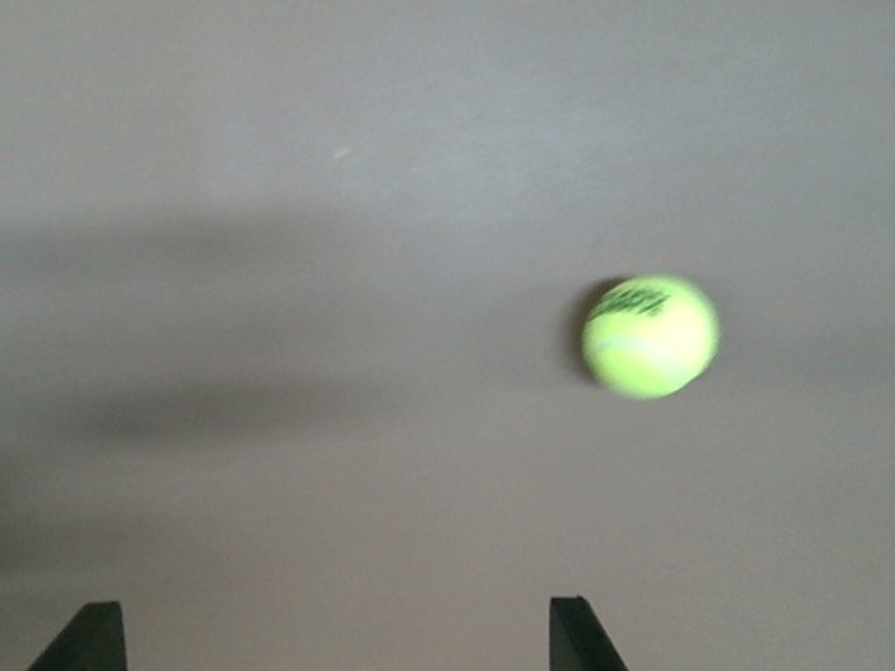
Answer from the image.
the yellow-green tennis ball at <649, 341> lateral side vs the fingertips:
right
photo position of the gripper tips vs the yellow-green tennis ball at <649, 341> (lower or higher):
lower
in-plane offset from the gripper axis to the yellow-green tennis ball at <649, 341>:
15.4 cm to the right; 3.8 cm up
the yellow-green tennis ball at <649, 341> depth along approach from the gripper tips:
22.6 cm
